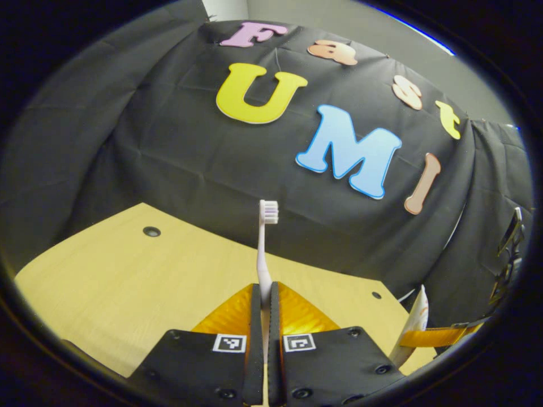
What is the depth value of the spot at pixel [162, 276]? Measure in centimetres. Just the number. 33.6
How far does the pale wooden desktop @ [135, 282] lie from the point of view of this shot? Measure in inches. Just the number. 10.5
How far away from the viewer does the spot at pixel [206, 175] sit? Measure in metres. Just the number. 0.641
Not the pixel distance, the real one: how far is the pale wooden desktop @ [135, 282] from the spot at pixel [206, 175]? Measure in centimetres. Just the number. 48.8
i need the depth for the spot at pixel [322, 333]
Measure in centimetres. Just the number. 6.1
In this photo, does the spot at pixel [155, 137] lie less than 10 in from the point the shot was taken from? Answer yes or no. no
